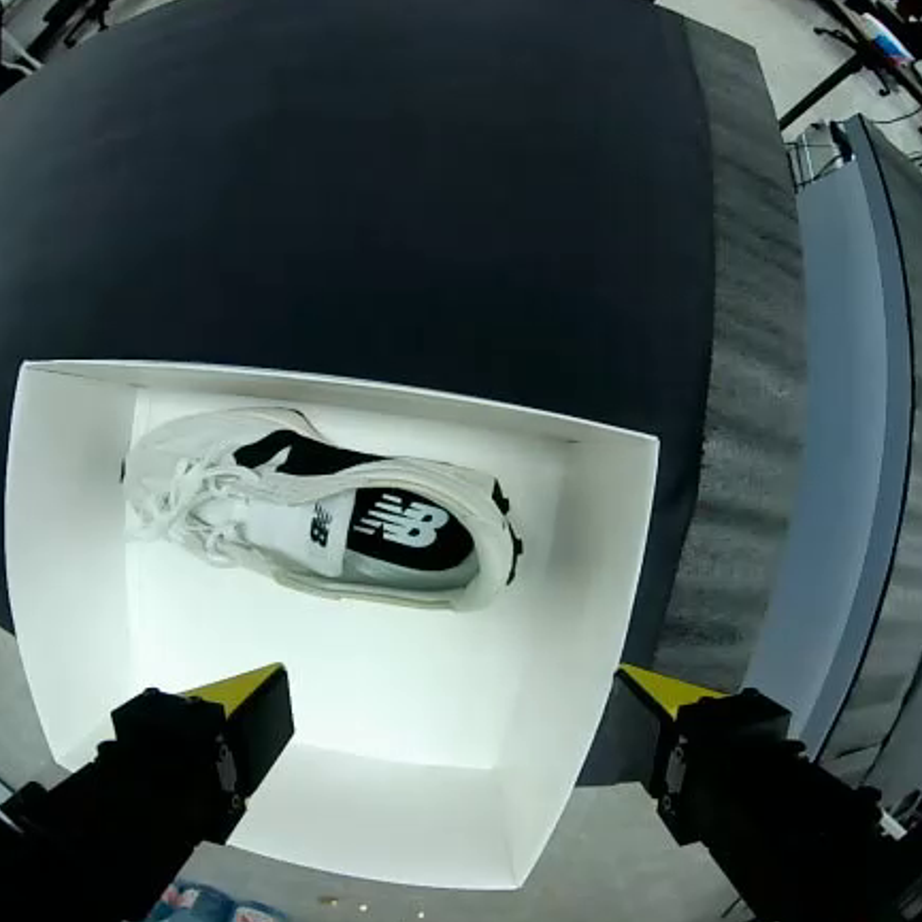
**Question:** Which side of the white shoebox, left or right in the camera view, faces away from the shoe?
**Answer:** right

**Question:** If the shoe tows the white shoebox behind it, which way is the pair heading in the image, left or right?
**Answer:** left

**Question:** Working up from the photo's lower edge, would the white shoebox be met later than the shoe?
**Answer:** no

